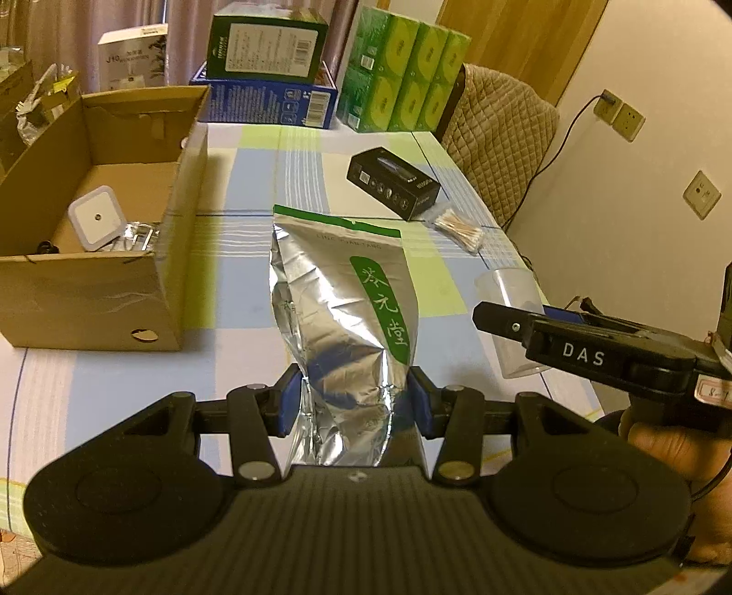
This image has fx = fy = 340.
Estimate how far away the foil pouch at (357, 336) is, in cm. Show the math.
Physical span ~ 5.8 cm
Edge pixels: (284, 339), (416, 334)
Span in the image = sqrt((416 - 284)**2 + (339 - 334)**2) = 132 px
Distance from the camera = focal length * physical span / span in the image = 340 * 5.8 / 132 = 14.9 cm
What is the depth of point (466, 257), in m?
0.486
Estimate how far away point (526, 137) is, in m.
0.876
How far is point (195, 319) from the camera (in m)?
0.312
